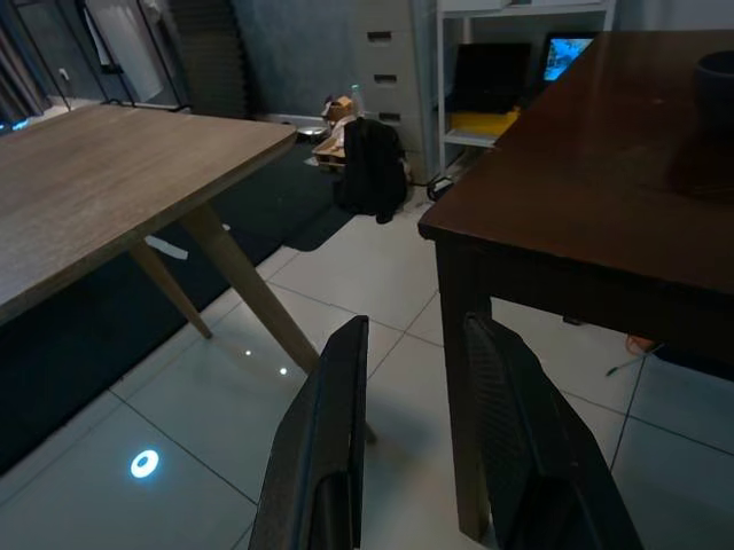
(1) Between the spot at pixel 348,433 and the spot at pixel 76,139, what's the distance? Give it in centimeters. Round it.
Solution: roughly 94 cm
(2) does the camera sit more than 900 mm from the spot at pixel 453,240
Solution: nope
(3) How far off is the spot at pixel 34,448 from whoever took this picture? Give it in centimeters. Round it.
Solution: roughly 114 cm
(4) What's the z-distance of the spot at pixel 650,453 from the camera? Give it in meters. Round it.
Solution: roughly 0.87 m
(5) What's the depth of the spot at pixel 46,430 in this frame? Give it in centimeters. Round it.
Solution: roughly 117 cm
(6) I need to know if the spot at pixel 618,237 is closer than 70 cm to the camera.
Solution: yep
